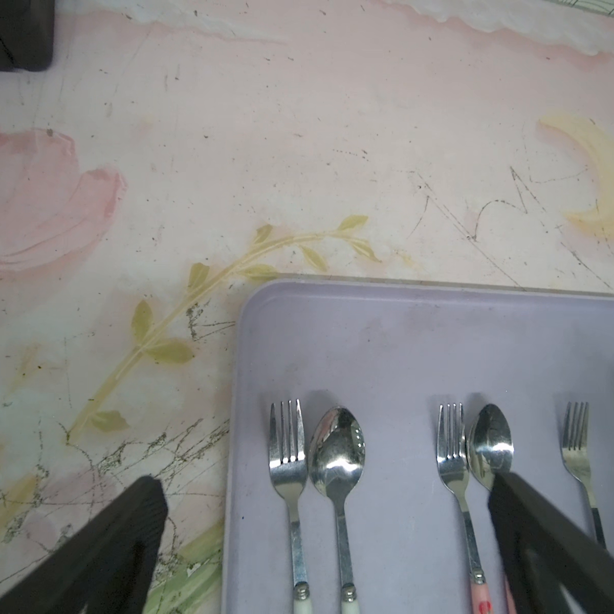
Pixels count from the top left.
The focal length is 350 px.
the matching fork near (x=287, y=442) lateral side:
Left.
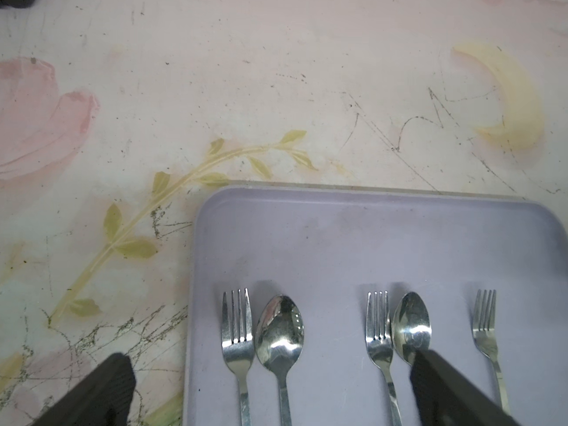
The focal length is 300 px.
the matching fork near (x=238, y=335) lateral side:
Left.
